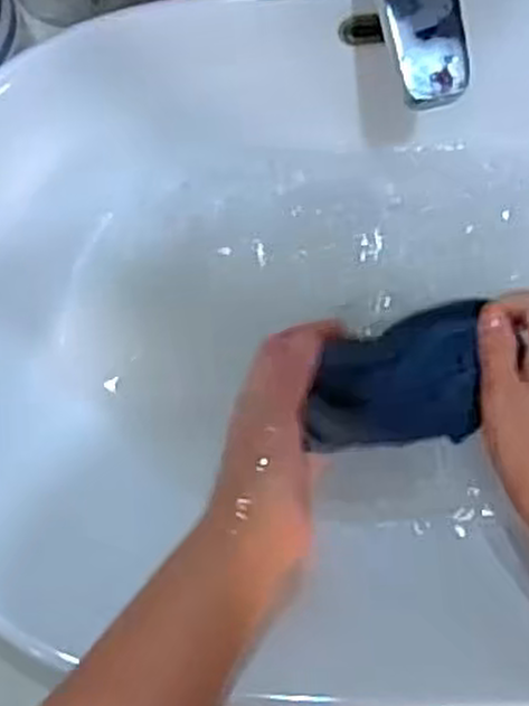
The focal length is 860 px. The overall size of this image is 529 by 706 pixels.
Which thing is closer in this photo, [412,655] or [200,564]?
[200,564]

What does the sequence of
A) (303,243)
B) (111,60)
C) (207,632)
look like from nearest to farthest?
1. (207,632)
2. (111,60)
3. (303,243)

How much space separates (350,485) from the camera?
22.35 inches

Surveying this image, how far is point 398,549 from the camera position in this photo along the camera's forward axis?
0.56 m

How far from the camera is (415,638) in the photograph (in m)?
0.55

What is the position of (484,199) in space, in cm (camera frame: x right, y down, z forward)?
(13.8, -9.6, 55.5)

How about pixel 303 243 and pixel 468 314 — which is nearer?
pixel 468 314

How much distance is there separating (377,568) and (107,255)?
0.27 m

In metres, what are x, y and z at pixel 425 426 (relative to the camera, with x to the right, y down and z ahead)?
(0.096, 0.044, 0.520)

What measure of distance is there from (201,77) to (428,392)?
0.23 meters

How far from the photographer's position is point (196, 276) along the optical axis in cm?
56.4

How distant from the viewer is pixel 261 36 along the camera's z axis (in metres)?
0.52

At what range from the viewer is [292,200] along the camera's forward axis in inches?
21.95

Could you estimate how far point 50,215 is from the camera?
0.52 m

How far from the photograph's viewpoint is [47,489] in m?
0.53

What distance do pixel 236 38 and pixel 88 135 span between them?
106mm

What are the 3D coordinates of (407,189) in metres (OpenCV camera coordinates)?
(0.090, -0.103, 0.553)

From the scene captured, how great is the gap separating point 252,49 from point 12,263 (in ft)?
0.64

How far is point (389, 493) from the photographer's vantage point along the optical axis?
0.56 m

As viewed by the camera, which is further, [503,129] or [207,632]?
[503,129]

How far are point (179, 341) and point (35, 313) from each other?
0.318ft

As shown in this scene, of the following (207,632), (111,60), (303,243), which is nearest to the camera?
(207,632)

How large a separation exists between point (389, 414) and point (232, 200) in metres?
0.17
